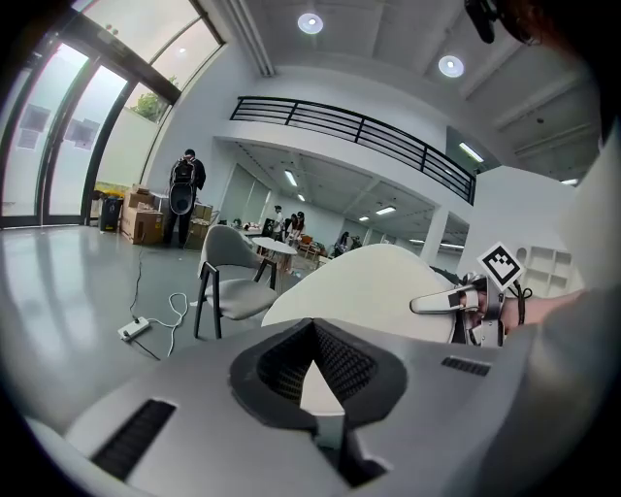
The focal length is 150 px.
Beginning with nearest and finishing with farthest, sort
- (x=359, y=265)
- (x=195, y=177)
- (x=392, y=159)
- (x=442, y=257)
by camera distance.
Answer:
(x=359, y=265)
(x=195, y=177)
(x=392, y=159)
(x=442, y=257)

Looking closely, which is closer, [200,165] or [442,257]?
[200,165]

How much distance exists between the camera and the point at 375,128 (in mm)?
2415

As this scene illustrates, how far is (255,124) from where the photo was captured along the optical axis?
247.8cm

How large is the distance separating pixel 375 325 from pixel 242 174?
5407 millimetres

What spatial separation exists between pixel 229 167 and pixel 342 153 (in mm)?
3166

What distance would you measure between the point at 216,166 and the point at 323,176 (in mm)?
2948

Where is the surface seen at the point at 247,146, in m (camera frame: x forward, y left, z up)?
(3.388, 1.696, 2.804)

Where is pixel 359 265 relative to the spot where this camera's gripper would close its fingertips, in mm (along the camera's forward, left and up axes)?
(154, -85, 20)

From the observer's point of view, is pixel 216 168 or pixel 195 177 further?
pixel 216 168

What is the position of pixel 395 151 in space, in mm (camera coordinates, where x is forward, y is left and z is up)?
(2455, -1768, 1982)

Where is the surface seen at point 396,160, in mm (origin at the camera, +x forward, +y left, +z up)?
(2301, -1641, 1654)

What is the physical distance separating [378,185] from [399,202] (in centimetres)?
96.7

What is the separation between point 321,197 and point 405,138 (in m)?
3.359

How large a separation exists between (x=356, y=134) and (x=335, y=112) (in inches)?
28.22

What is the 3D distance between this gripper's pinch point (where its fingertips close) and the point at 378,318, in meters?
0.153

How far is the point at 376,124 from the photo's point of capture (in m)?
2.404

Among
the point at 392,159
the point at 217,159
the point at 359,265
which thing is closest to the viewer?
the point at 359,265

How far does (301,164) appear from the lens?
3.601m

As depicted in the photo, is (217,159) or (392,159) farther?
(217,159)

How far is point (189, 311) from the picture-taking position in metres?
0.958

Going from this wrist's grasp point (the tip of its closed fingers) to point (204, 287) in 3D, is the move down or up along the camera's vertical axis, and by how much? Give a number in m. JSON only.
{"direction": "down", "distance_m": 0.155}

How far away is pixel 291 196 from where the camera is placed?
539.9 cm

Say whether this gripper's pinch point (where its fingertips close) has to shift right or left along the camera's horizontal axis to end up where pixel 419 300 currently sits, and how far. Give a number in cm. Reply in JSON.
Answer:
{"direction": "right", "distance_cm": 17.1}

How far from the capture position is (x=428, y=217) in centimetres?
361.7

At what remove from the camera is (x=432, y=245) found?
246.5 cm

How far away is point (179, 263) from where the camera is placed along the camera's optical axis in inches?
61.03
